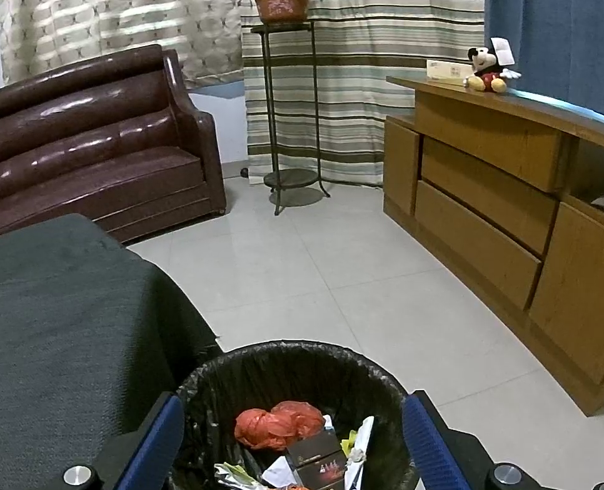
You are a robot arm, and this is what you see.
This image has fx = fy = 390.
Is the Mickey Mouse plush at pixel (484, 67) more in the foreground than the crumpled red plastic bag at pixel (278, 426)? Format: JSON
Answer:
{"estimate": false}
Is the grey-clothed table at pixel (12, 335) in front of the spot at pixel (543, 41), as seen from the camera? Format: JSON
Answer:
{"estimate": true}
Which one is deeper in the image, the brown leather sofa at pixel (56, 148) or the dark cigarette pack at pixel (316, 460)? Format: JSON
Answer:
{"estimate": "brown leather sofa"}
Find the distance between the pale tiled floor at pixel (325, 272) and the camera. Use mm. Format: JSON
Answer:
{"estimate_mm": 1359}
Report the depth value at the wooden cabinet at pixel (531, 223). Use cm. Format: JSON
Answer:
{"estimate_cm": 85.4}
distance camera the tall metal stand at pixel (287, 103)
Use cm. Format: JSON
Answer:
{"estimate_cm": 189.0}
